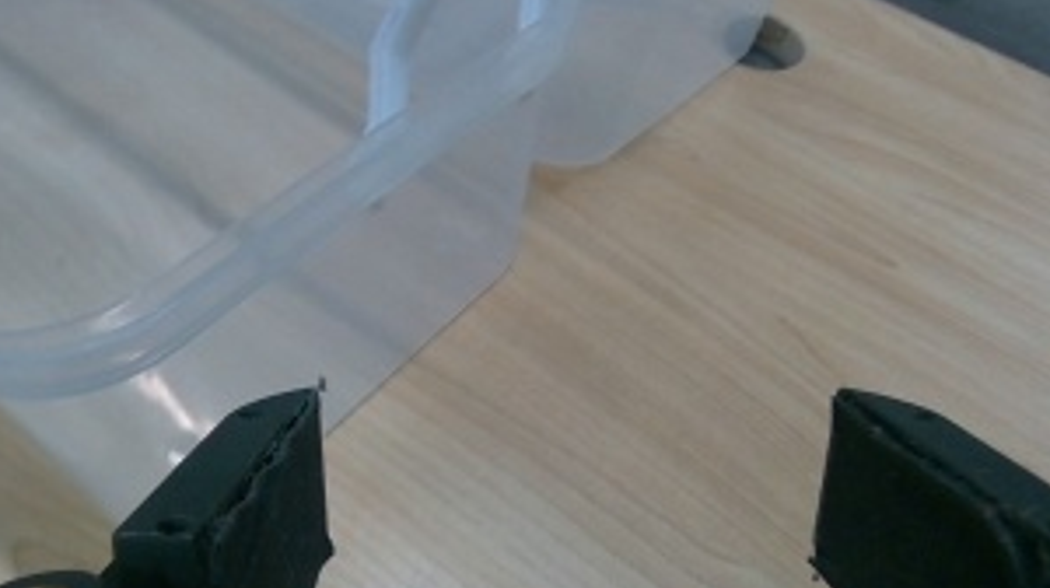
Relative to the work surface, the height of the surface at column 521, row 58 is 10 centimeters.
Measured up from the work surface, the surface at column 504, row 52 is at 10 centimeters.
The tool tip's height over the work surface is 12 centimeters.
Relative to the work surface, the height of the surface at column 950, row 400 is 0 centimeters.
